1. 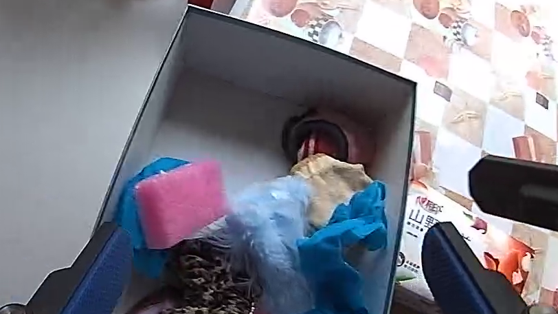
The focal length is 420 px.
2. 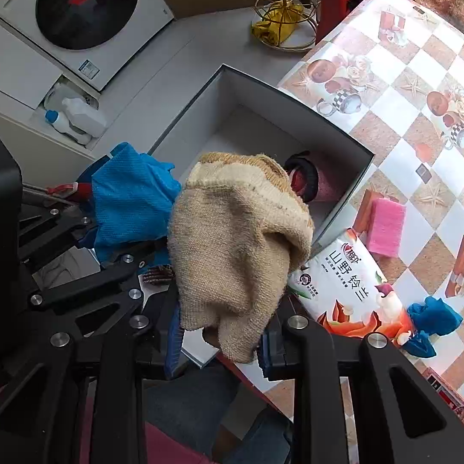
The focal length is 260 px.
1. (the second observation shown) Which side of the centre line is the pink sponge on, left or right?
Right.
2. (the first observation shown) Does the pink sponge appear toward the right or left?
Left.
